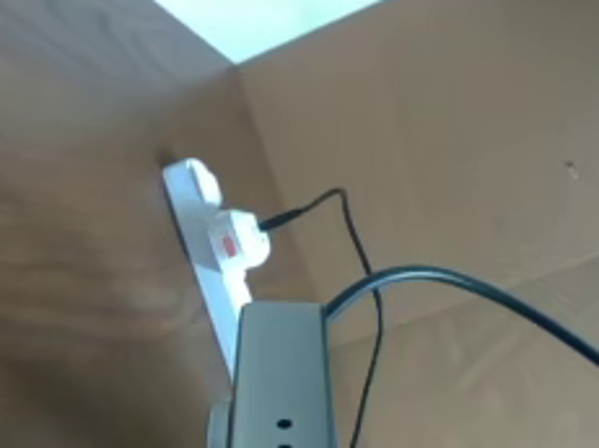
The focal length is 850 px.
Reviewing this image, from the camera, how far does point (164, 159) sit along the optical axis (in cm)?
76.1

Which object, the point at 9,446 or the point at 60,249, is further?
the point at 60,249

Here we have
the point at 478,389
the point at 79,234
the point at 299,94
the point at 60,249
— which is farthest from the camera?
the point at 299,94

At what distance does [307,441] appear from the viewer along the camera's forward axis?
0.09m

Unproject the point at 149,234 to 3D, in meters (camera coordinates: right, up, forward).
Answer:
(-0.118, -0.009, 0.658)

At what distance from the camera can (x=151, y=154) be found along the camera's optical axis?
733mm

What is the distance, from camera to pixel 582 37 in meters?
1.04

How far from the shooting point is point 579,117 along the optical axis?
3.383ft

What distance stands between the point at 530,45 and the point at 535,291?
12.06 inches

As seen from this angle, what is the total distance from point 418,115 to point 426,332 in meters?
0.28

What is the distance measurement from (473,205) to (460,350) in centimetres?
18.2

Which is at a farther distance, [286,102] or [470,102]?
[286,102]

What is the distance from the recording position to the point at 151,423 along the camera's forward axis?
540mm

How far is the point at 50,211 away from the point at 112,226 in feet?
0.28

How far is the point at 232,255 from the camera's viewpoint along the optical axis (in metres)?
0.72

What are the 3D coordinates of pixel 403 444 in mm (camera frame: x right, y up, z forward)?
(129, -275, 1044)

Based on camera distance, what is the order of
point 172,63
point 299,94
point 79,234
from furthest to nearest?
point 299,94 > point 172,63 > point 79,234

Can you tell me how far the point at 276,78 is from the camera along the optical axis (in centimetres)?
115.2

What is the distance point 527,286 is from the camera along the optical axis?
102.8 cm

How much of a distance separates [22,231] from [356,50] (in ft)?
2.40

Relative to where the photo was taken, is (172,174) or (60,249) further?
(172,174)

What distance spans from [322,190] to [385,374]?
0.839ft

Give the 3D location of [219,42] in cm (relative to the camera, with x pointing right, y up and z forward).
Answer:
(-10.4, 23.4, 109.8)
